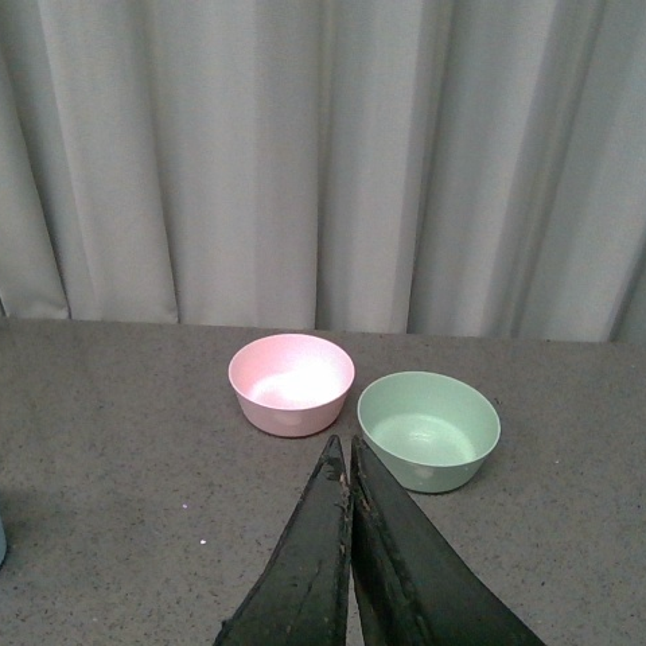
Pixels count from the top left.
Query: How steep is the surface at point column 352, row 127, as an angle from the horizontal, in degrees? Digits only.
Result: 88
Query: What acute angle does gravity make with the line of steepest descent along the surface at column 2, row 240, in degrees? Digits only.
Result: 12
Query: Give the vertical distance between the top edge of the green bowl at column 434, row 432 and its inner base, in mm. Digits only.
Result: 45
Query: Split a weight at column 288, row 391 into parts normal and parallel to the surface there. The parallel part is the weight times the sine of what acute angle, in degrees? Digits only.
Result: 10
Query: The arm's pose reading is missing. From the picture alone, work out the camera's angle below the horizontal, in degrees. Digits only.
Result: 31
